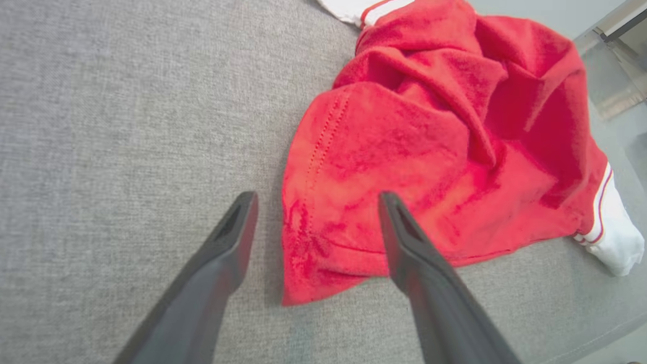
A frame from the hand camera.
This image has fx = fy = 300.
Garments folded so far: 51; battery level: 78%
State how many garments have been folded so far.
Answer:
51 garments
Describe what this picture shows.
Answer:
A crumpled red garment with white parts lies on a grey surface, with two dark gripper fingers in the foreground.
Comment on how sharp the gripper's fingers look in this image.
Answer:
The gripper's fingers look blurry and out of focus.
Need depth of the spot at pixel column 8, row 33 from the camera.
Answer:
11.5 cm.
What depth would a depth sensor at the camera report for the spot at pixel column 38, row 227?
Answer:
10.0 cm.
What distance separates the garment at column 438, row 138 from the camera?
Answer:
17.5 cm.
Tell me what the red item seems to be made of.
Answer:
It seems to be made of soft fabric.
